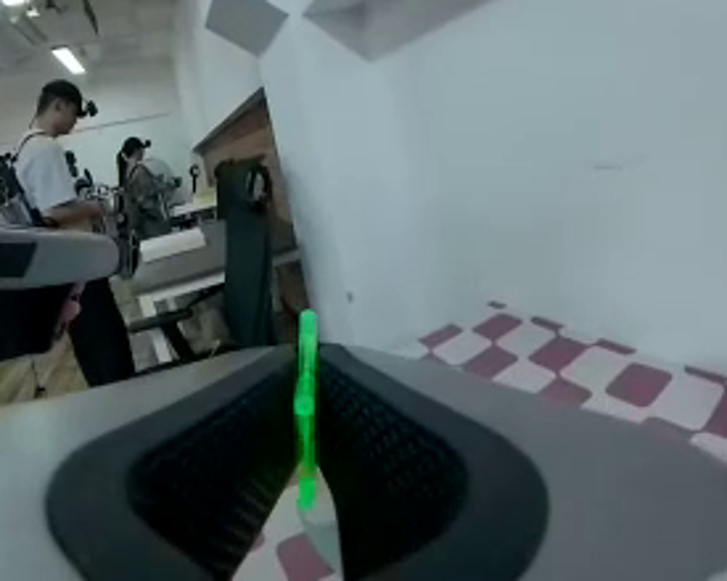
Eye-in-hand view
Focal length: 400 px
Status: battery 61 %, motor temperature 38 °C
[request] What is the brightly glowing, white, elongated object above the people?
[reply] It is a ceiling light.
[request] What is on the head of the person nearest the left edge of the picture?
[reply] It is a dark cap with a small device attached to the front.
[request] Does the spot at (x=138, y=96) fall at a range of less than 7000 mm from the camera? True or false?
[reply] true
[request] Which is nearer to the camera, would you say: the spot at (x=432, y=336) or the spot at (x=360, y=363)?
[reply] the spot at (x=360, y=363)
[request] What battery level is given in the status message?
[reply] 61 %
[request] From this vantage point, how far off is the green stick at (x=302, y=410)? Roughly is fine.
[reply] 115 mm
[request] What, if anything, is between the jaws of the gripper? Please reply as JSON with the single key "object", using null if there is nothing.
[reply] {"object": "green stick"}
